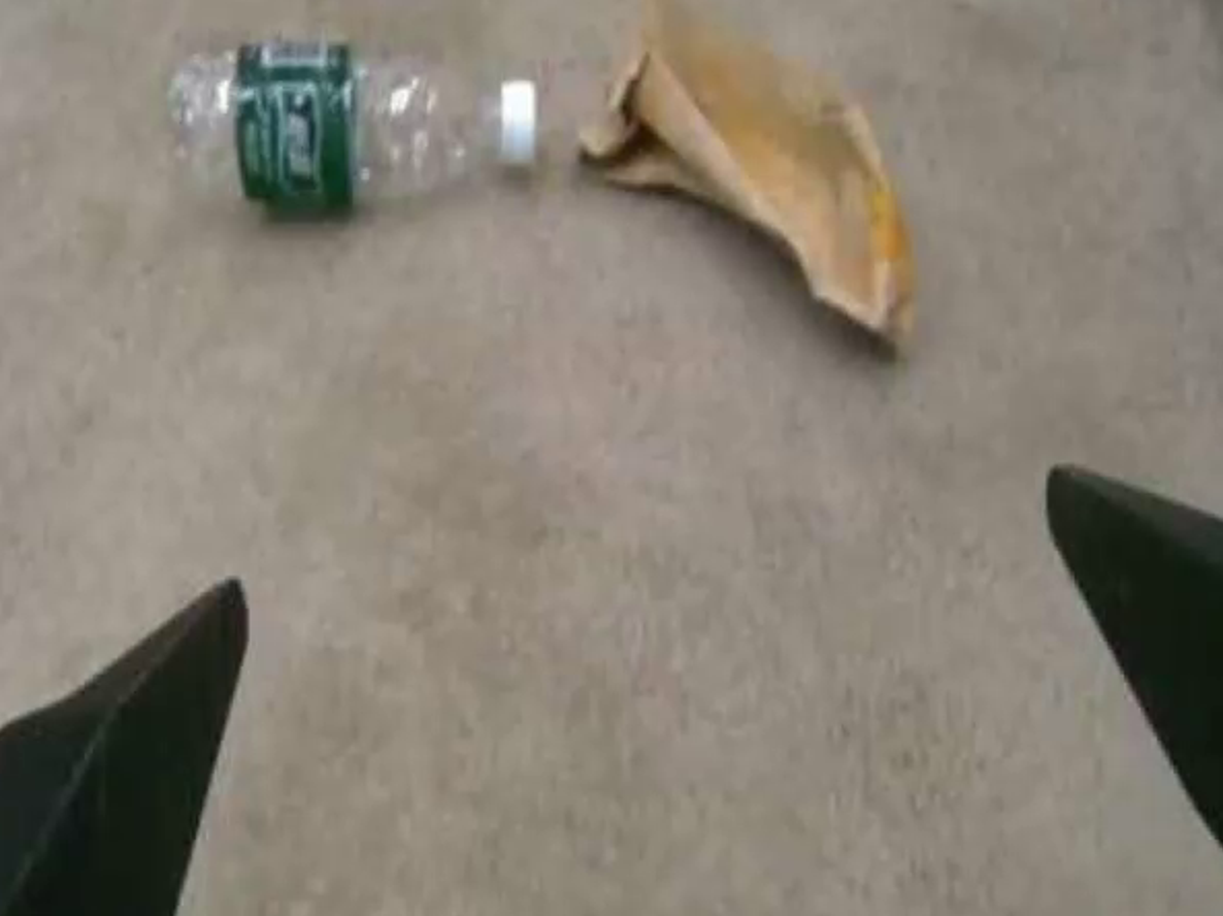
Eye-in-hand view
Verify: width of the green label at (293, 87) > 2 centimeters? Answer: yes
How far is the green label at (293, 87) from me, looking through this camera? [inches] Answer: about 18.3 inches
